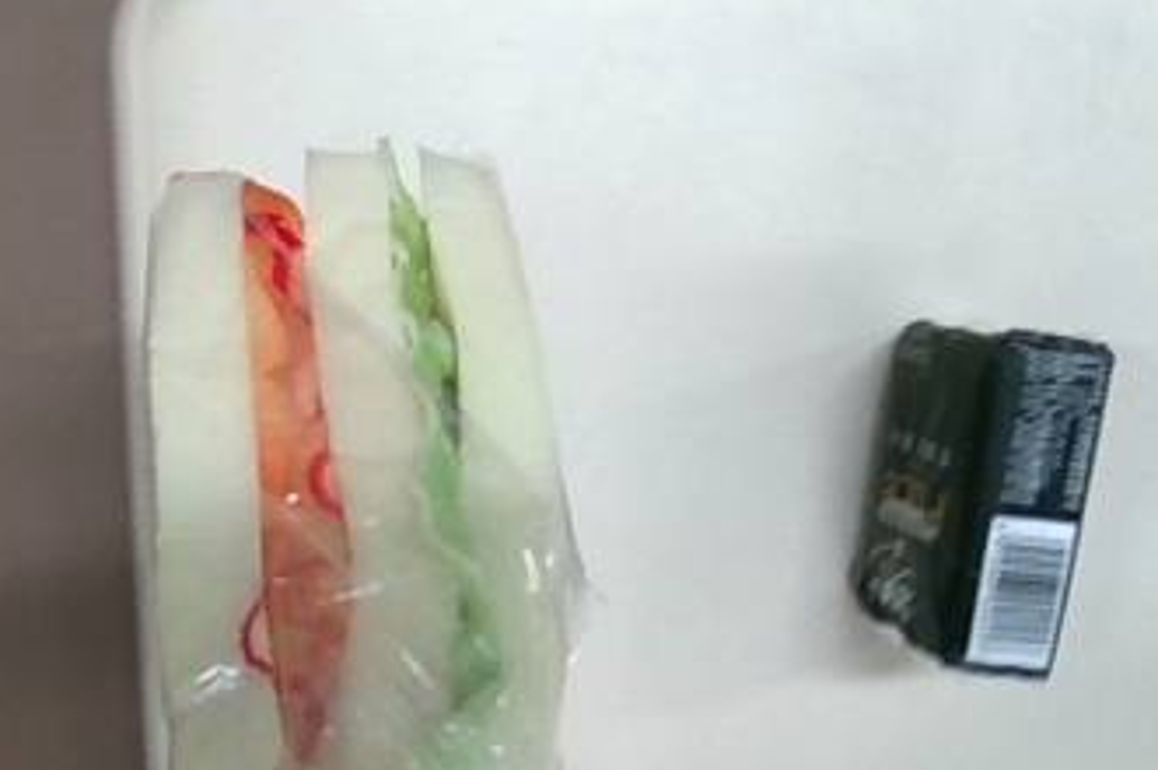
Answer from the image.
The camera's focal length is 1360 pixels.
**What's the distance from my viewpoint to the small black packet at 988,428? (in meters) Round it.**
approx. 0.28 m

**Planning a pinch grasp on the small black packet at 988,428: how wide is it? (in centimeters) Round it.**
approx. 5 cm

